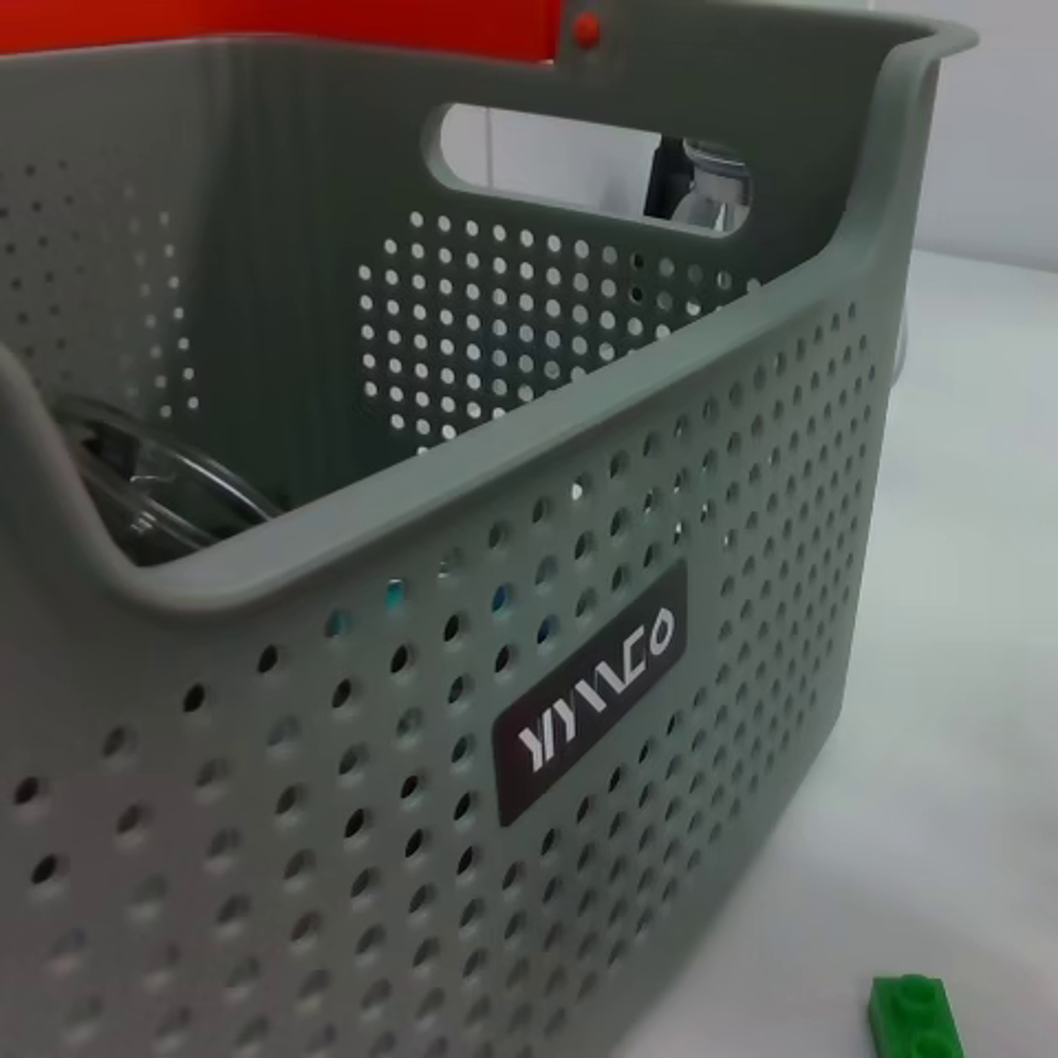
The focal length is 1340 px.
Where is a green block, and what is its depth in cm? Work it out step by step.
Location: (913, 1023)
Edges: (869, 1016), (951, 1016)
Size in the image = 951 − 869 = 82 px
True size ≈ 1.7 cm
Distance from the camera = focal length × true size / size in the image = 1340 × 1.7 / 82 = 27.8 cm
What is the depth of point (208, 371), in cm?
43.9
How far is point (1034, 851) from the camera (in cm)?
35.3
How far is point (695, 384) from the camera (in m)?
0.220
